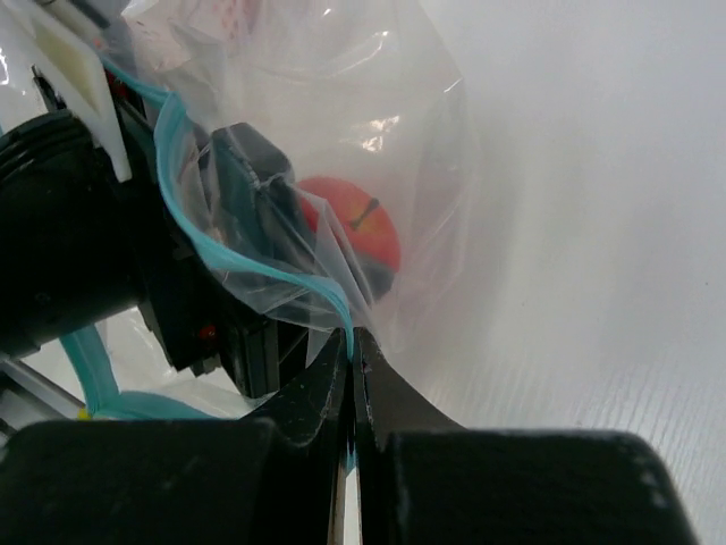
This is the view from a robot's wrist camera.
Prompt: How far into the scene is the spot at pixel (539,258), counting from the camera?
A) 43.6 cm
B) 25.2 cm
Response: B)

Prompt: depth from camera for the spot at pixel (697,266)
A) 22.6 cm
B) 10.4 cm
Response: A)

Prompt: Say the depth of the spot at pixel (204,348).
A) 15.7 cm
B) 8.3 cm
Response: A)

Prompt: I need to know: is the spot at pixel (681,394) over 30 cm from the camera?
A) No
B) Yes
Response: A)

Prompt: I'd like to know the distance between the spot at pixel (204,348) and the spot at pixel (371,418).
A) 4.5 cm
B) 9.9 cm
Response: B)

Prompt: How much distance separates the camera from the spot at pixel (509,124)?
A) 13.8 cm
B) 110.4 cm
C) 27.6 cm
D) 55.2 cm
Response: C)

